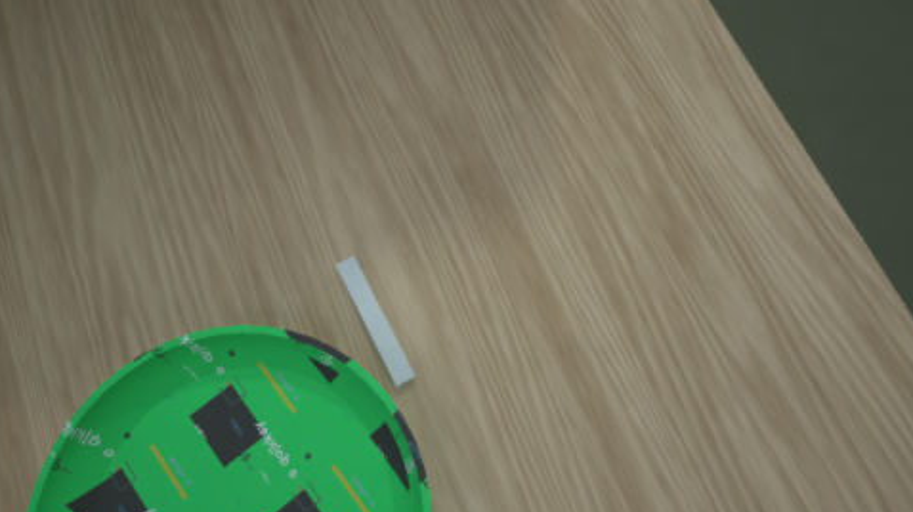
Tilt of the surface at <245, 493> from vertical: 90°
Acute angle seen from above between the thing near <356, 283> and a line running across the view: 62°
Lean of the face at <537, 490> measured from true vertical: 90°
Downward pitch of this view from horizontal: 74°
